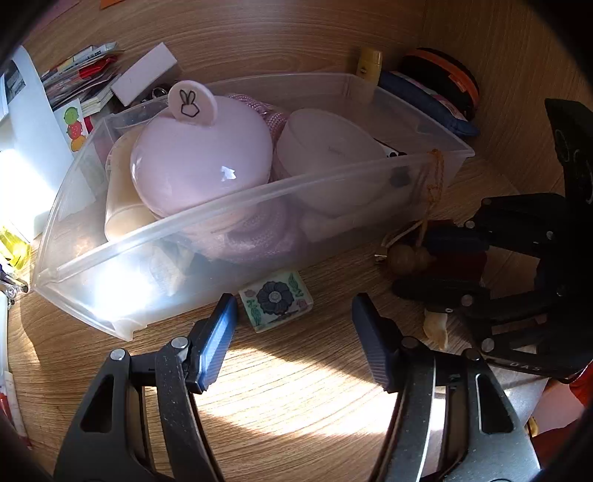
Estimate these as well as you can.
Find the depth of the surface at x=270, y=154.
8.5 centimetres

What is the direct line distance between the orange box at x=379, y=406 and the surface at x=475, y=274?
I can't find the orange box in this picture.

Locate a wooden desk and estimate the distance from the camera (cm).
x=296, y=399, 9.6 centimetres

